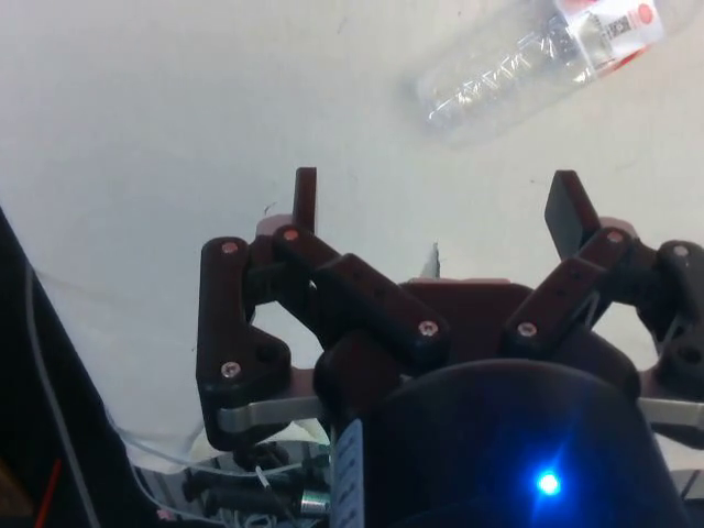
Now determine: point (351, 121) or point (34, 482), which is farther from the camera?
point (34, 482)

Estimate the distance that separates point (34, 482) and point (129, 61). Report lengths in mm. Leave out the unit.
771

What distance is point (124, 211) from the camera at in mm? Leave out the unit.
579

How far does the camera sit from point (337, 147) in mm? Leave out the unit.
538

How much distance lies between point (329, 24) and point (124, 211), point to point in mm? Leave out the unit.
242

